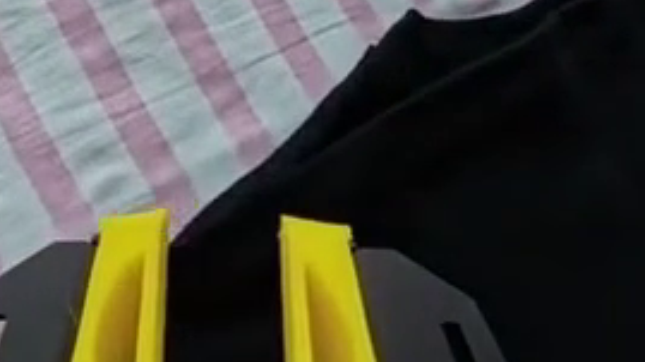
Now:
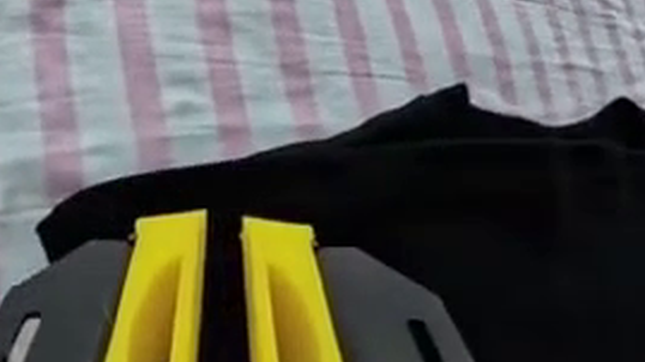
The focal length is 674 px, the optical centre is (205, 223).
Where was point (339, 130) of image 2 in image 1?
[288, 133]
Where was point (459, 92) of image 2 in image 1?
[412, 20]
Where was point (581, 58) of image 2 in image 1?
out of view
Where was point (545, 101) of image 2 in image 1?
out of view
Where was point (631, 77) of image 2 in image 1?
out of view
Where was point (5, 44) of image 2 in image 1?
out of view
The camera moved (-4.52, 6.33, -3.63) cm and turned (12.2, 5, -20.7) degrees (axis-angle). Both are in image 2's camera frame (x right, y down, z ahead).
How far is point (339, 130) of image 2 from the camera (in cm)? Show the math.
Match in image 1: (288, 133)
Lens distortion: small
Without the rotation = (288, 133) rotated by (-12.2, -5, 20.7) degrees = (230, 299)
Disparity in y = 299 − 130 = 169 px
Pixels from centre = 299 − 223 = 76 px
Depth = (focal length × move down − pixels from centre × move ahead) / disparity = (674 × 6.33 − 76 × (-3.63)) / 169 = (4266.42 − (-275.88)) / 169 = 4542.3 / 169 = 26.9 cm
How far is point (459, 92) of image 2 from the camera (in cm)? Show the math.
Match in image 1: (412, 20)
Lens distortion: too large to triangulate
Estimated depth ≈ 28.6 cm
